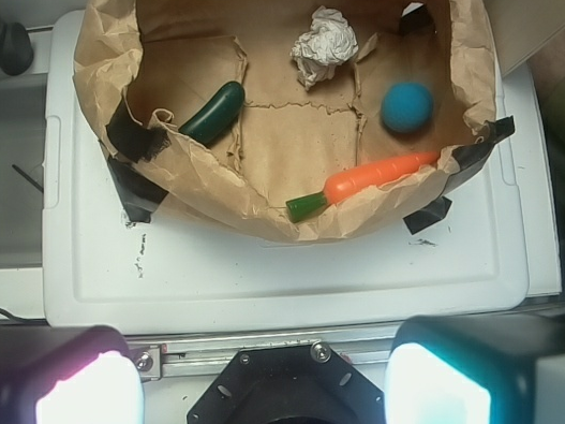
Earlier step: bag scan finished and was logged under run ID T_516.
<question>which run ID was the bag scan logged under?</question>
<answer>Run ID T_516</answer>
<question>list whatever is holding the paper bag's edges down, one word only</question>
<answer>Tape</answer>
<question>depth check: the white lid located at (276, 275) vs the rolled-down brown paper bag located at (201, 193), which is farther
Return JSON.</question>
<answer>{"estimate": "white lid"}</answer>
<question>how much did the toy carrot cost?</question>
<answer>Can't tell from the photo</answer>
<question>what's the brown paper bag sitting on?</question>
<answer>A white plastic lid or surface</answer>
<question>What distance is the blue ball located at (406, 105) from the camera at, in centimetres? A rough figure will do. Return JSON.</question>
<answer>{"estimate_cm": 28}</answer>
